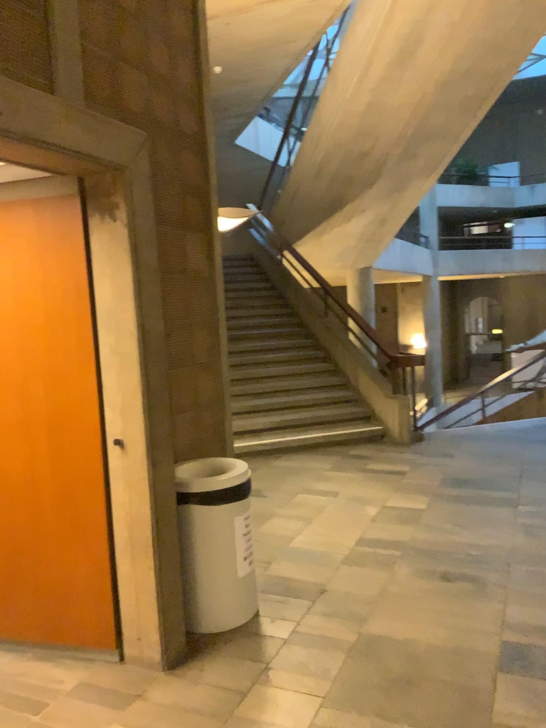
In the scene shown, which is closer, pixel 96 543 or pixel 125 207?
pixel 125 207

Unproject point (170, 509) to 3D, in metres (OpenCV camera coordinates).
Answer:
(-0.44, 0.66, 2.62)

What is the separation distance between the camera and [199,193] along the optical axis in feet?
11.7

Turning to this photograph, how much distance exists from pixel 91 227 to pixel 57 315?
16.3 inches

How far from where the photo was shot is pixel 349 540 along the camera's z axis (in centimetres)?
381

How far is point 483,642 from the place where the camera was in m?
2.63

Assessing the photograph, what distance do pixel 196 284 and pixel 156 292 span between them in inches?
39.6

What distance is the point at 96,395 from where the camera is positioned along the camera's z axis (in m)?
2.56

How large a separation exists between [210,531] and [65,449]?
0.77 metres

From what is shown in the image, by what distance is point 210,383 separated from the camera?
3631 millimetres

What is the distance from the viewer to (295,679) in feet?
8.08

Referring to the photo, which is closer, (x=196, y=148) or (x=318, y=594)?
(x=318, y=594)

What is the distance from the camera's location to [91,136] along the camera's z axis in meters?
2.25

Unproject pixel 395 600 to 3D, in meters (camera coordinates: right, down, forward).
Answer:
(0.62, 1.22, 3.03)

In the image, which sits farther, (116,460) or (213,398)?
(213,398)

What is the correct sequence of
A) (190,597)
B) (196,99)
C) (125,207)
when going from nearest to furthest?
(125,207) < (190,597) < (196,99)

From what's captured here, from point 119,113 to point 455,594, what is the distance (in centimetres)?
288

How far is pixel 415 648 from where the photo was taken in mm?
2617

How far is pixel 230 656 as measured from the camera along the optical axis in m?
2.65

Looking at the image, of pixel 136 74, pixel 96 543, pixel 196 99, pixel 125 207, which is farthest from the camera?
pixel 196 99

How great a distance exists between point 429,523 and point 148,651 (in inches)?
82.8

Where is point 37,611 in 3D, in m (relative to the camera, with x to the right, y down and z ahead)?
(-1.06, 1.16, 2.75)

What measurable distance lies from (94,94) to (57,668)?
253 centimetres
